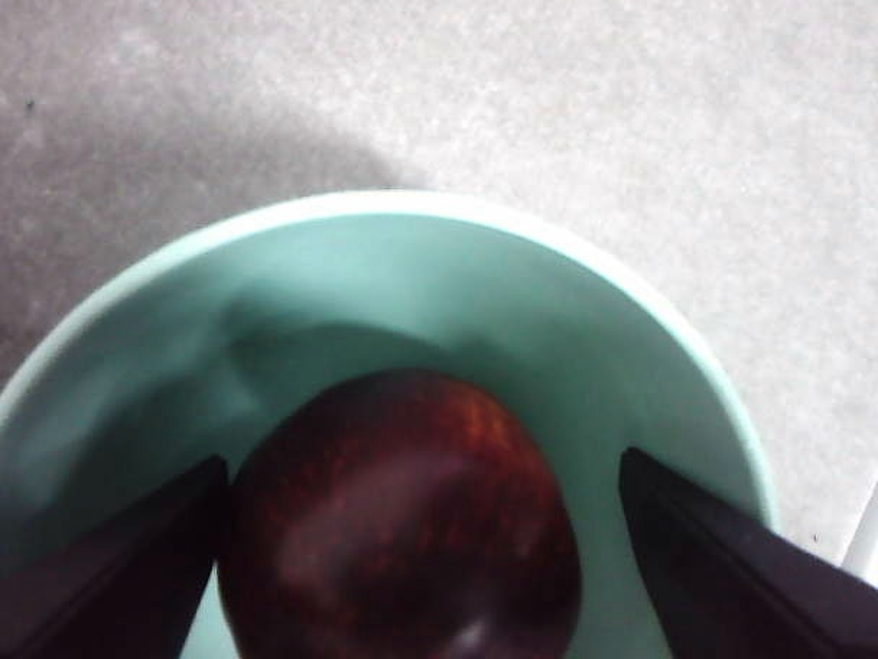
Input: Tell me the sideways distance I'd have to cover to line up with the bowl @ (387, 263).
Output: 8 mm left.
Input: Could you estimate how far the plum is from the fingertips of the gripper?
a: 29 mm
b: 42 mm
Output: a: 29 mm
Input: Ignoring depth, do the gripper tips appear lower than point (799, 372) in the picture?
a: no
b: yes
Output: b: yes
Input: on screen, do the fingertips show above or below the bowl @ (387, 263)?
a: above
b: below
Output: b: below
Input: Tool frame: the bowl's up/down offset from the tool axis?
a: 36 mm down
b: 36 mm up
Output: b: 36 mm up
